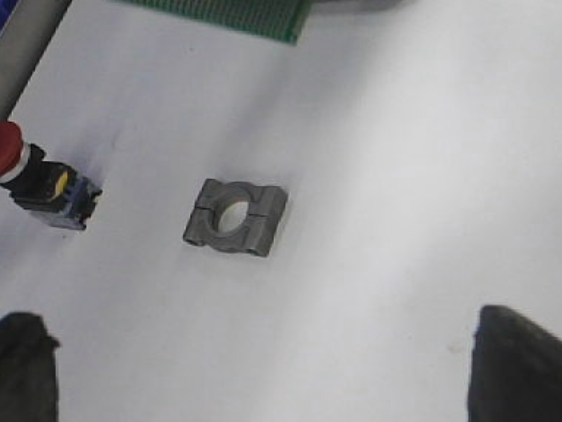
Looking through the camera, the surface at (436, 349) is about 31.4 cm away.
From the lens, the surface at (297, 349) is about 34.4 cm away.
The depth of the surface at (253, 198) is 38.4 cm.
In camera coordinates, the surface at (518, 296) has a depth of 30.9 cm.
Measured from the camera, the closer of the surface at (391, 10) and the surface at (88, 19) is the surface at (391, 10).
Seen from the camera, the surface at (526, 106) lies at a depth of 34.9 cm.
